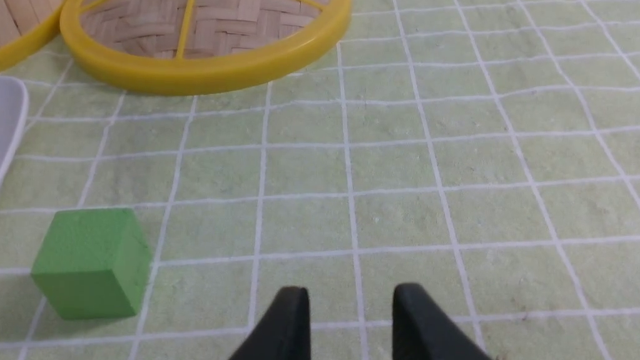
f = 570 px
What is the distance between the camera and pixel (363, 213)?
29.4 centimetres.

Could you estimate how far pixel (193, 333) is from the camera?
24.8 centimetres.

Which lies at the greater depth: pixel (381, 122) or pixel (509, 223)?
Pixel (381, 122).

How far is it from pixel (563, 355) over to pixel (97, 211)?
20.8 centimetres.

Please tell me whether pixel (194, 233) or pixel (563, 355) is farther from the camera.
Pixel (194, 233).

